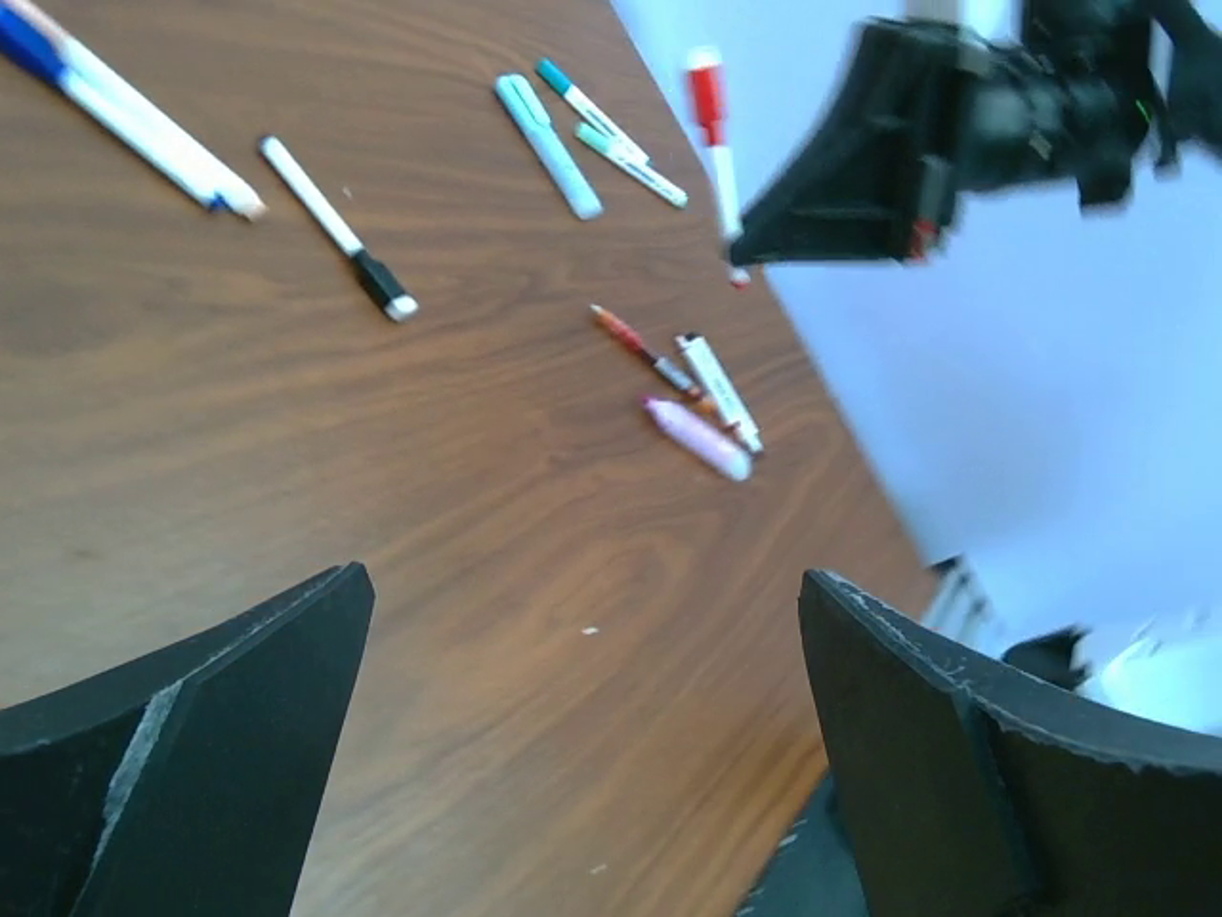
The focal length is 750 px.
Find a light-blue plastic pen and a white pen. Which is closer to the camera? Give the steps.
Light-blue plastic pen: pixel (516, 94), depth ~ 53.9 cm
White pen: pixel (608, 148), depth ~ 61.5 cm
Compare the depths: 53.9 < 61.5
Closer to the camera: light-blue plastic pen
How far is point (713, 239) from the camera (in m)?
0.699
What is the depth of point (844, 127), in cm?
34.0
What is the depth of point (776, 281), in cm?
80.1
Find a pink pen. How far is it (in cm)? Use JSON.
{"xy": [676, 421], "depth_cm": 50.8}
